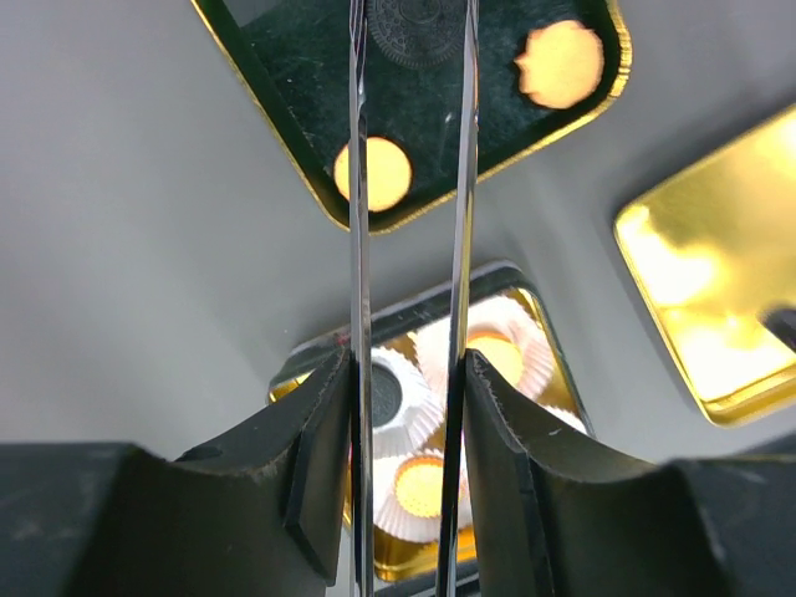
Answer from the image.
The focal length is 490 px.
1. Lateral offset direction of the gold tin at <705, 241> relative to the TCP: left or right? Reply in plain English.
For the gold tin at <705, 241>, it's right.
2. What lateral correction lines the TCP up with the orange cookie at <560, 65>? Reply in plain English.
About 3.1 in to the right.
3. What is the forward (approach-axis) distance from the jaw tips to the orange cookie at <560, 65>? Reply in plain English.
6.8 in along the approach axis.
4. How far ahead of the fingertips is the gold tin at <705, 241>, measured along the gripper's pointing direction? Reply in plain English.
5.5 in in the pointing direction.
